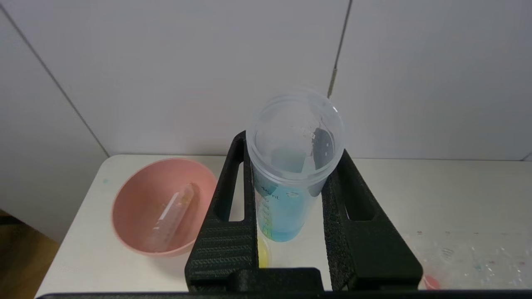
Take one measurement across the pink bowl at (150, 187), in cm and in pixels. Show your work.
Actual size ≈ 14.4 cm
Opposite edges: (142, 253), (179, 158)
Size in the image = √((179 - 142)² + (253 - 158)²) = 102 px
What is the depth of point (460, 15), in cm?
30.3
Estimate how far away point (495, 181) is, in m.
0.477
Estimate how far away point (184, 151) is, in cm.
50.8
